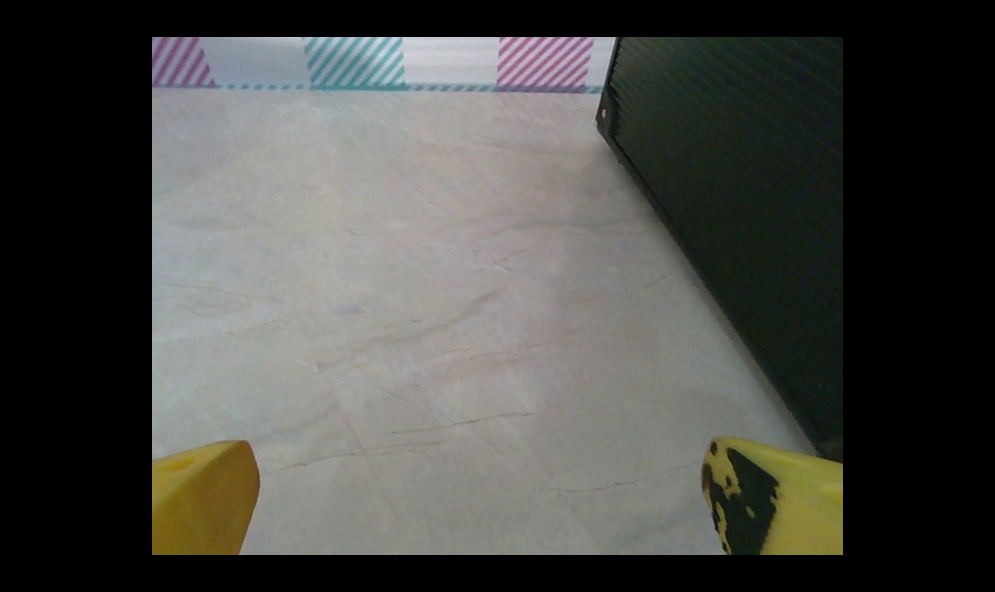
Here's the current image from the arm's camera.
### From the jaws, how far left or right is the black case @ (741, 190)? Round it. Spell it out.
Twelve centimetres to the right.

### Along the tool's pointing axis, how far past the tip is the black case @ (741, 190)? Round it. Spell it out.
Thirteen centimetres.

